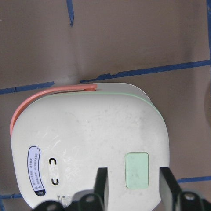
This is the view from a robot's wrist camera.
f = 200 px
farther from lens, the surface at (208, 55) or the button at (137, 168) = surface at (208, 55)
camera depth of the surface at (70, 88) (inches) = 10.0
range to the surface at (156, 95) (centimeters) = 38.3
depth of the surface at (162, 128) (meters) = 0.222
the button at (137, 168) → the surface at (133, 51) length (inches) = 8.9
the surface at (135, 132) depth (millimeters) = 215
